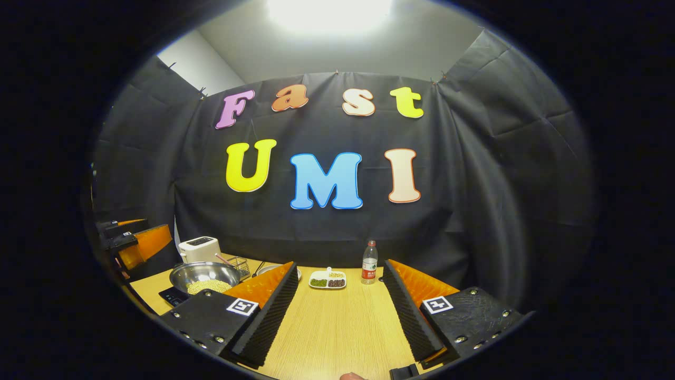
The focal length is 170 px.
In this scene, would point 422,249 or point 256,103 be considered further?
point 256,103

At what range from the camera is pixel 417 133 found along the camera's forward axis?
2.648 ft

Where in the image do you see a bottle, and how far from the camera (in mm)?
[369,263], 608 mm

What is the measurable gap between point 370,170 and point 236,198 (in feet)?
2.38

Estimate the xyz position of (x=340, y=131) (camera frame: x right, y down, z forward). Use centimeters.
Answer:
(1.0, -36.8, 83.2)

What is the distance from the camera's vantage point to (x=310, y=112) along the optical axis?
85.0 cm

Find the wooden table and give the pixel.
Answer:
(337,327)

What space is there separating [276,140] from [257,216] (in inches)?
18.72

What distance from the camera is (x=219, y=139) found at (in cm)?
79.9

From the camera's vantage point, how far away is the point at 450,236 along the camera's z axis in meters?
0.71

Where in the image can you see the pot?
(205, 275)

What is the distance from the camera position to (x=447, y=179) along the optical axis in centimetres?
76.2

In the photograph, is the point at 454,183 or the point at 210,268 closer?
the point at 210,268

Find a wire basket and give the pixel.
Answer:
[240,265]

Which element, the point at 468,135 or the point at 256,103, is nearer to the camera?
the point at 468,135

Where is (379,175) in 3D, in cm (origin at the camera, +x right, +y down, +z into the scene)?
(19.6, -10.1, 80.0)

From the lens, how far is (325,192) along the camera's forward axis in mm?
804

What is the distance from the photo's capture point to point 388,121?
823 mm

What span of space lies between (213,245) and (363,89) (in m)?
1.27

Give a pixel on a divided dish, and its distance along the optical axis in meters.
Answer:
[328, 280], 0.630 meters

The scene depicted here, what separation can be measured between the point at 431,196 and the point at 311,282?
72.8 centimetres

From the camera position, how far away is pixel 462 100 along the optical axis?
2.199ft
